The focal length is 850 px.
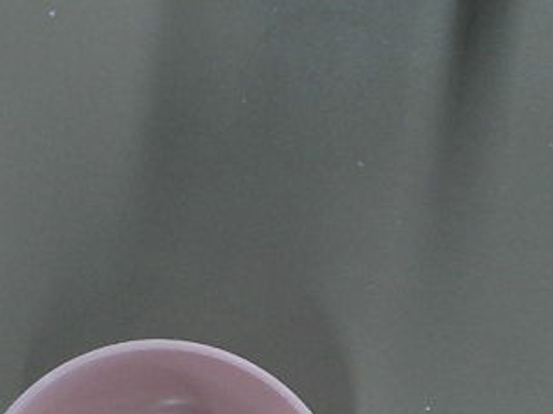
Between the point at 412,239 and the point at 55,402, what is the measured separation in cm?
15.1

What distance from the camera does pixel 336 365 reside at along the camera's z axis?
0.340 metres

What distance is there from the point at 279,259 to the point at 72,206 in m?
0.088

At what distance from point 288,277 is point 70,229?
0.301 feet

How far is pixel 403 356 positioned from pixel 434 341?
0.045 ft

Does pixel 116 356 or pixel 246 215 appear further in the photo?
pixel 246 215

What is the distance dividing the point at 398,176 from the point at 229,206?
0.070 metres

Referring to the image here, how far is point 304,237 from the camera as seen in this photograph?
1.131 feet

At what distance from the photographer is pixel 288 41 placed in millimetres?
352

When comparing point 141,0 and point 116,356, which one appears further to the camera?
point 141,0

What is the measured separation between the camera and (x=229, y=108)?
35.1 centimetres

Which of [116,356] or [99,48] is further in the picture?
[99,48]

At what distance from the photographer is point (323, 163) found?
347 millimetres

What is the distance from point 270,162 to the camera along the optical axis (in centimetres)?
34.8

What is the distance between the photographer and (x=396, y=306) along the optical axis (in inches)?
13.39

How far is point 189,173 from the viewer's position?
349 mm

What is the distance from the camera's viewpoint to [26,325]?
0.348m

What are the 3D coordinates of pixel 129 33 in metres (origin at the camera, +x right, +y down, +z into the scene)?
(-0.061, -0.072, 0.356)

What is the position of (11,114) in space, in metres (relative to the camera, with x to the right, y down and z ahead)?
(-0.110, -0.038, 0.356)

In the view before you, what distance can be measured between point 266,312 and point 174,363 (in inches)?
2.12

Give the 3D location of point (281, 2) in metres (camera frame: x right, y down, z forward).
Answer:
(0.002, -0.085, 0.354)
